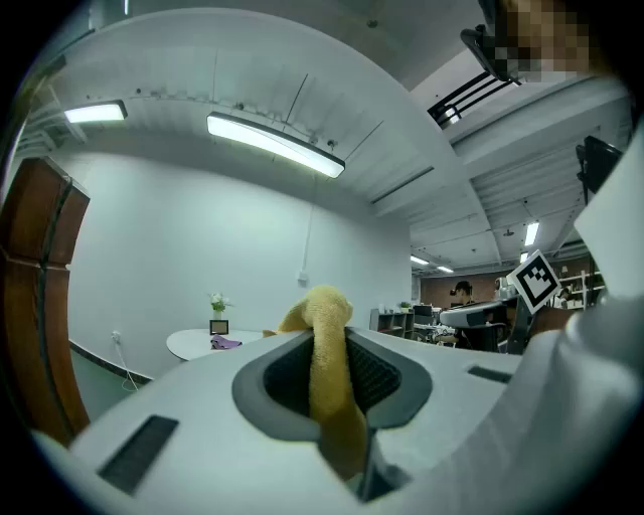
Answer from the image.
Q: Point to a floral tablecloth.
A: No floral tablecloth in view, so I can't say.
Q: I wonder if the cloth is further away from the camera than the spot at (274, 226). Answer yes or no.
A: No.
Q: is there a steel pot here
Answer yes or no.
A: No.
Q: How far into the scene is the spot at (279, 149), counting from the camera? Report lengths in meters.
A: Approx. 1.0 m.
